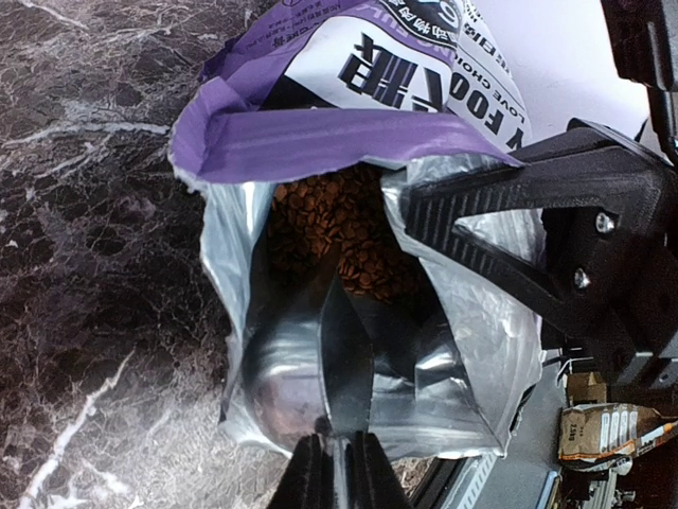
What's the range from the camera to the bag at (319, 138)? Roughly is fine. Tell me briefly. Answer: The z-distance from the camera to the bag at (319, 138) is 7 cm.
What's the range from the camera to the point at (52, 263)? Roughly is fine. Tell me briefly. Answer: The z-distance from the camera to the point at (52, 263) is 13 cm.
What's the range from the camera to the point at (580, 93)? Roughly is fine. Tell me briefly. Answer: The z-distance from the camera to the point at (580, 93) is 45 cm.
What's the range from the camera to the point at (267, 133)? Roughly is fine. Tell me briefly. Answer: The z-distance from the camera to the point at (267, 133) is 7 cm.
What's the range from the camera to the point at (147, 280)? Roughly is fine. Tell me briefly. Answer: The z-distance from the camera to the point at (147, 280) is 17 cm.
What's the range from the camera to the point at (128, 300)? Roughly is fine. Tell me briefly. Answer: The z-distance from the camera to the point at (128, 300) is 16 cm.
